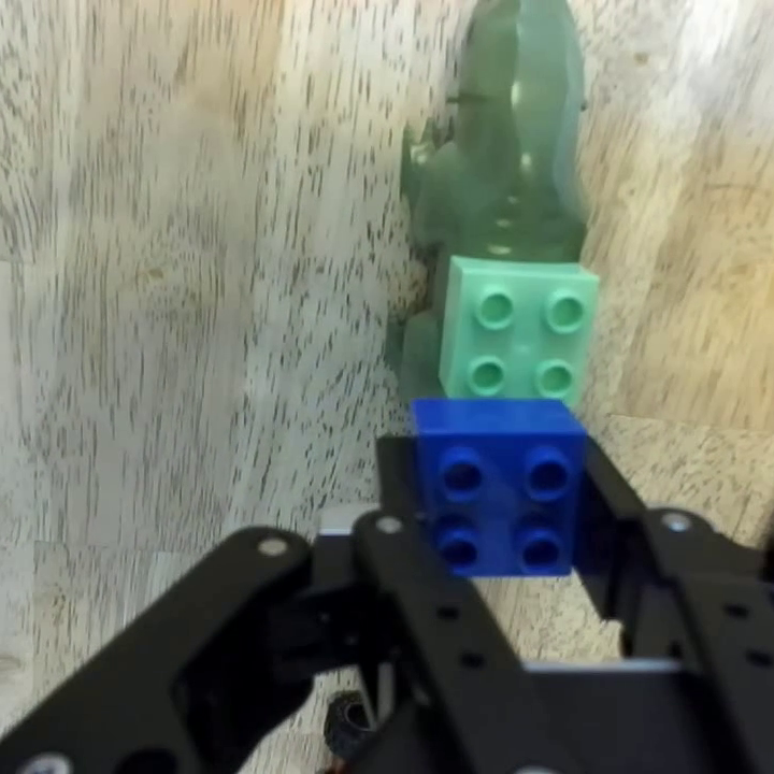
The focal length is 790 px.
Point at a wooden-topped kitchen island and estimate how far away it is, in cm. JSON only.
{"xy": [137, 321], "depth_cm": 24.6}
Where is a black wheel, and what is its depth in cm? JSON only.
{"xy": [349, 724], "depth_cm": 29.9}
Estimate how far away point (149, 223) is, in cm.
23.5
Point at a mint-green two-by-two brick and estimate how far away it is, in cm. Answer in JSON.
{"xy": [519, 329], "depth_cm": 18.2}
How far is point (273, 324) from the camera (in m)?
0.251
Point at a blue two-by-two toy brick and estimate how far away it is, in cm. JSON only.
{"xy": [502, 493], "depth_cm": 15.5}
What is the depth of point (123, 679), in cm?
9.1
